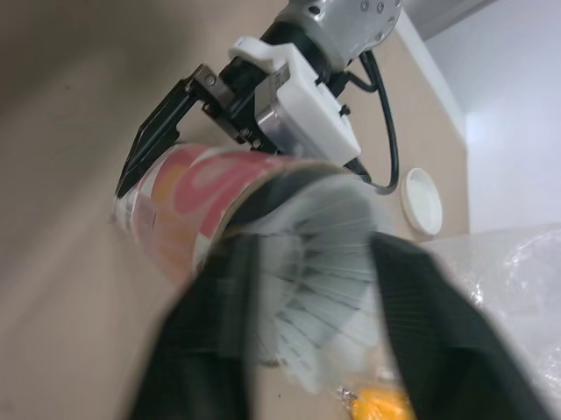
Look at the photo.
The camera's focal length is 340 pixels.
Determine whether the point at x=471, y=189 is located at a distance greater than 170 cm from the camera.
Nope
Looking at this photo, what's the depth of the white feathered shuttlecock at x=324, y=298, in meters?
0.132
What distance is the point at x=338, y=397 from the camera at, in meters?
0.308
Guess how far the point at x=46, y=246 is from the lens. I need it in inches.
6.8
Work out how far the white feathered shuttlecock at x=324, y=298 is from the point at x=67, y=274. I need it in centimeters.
13.6
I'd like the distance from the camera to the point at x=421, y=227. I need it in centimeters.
48.8
